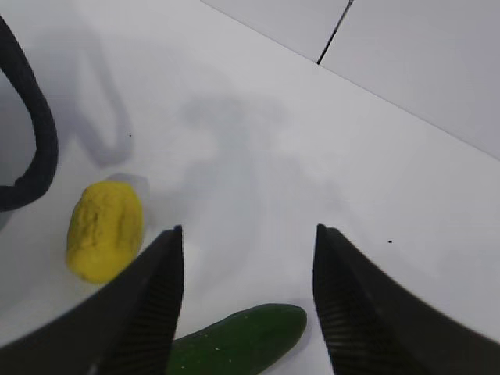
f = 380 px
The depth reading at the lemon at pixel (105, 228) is 240 mm.
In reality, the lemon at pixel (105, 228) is 47 mm wide.
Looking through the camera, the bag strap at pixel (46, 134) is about 191 mm away.
